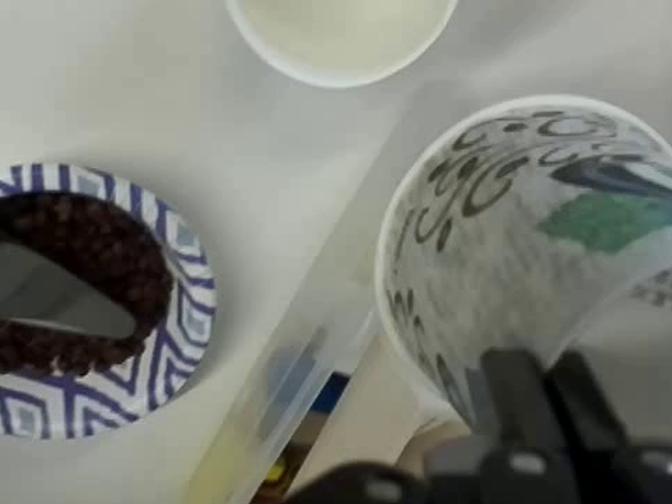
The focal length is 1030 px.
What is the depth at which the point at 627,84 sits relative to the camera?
1.775ft

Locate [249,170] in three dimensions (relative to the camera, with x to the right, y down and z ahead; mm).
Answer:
(-43, -41, 518)

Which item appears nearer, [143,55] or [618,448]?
[618,448]

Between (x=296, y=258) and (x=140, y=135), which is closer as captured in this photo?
(x=140, y=135)

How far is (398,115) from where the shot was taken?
52.1 cm

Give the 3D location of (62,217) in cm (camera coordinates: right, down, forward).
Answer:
(-12.9, -1.6, 48.7)

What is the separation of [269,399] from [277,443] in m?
0.024

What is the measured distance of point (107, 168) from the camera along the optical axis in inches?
19.71

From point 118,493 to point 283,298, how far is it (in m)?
0.155

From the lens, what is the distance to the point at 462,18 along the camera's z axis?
50.5cm

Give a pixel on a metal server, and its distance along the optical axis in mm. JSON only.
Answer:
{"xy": [6, 279], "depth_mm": 471}

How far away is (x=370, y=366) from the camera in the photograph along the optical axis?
1.693 ft

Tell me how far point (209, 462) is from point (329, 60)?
0.931ft

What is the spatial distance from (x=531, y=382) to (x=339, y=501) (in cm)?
4.7

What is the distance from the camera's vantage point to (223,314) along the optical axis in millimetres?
555

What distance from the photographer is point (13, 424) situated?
0.513 meters

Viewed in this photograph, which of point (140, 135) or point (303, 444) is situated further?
point (303, 444)

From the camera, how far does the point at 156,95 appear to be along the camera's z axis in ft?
1.607
